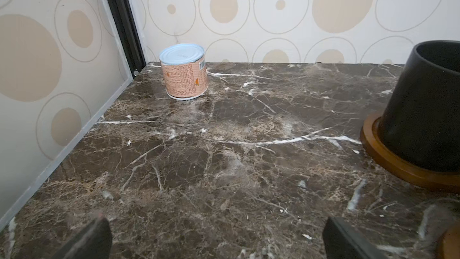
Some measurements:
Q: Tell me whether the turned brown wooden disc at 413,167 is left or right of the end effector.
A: Right.
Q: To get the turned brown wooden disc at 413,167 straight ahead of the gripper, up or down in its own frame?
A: Down.
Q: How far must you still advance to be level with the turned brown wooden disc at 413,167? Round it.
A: 11 cm.
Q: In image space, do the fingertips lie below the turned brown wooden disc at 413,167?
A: Yes.
